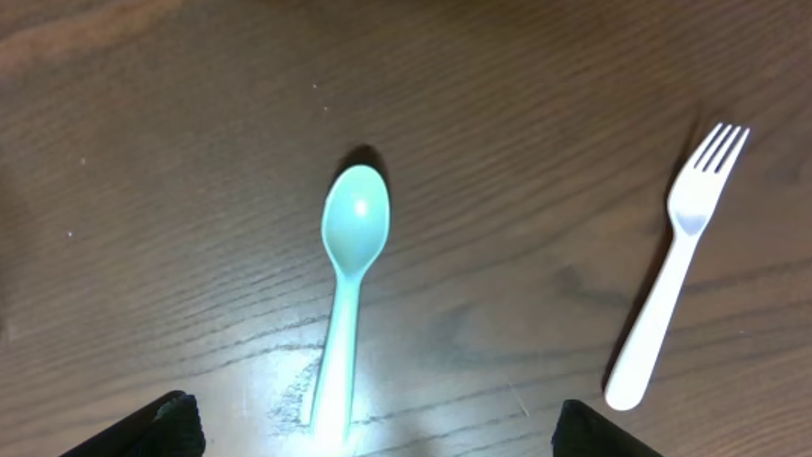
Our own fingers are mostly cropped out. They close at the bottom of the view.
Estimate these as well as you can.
In the gripper's forward direction, the gap from the tips to the fork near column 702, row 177 measures 16.6 cm.
To line the gripper up with the fork, it should move 16.4 cm right and 0.6 cm up.
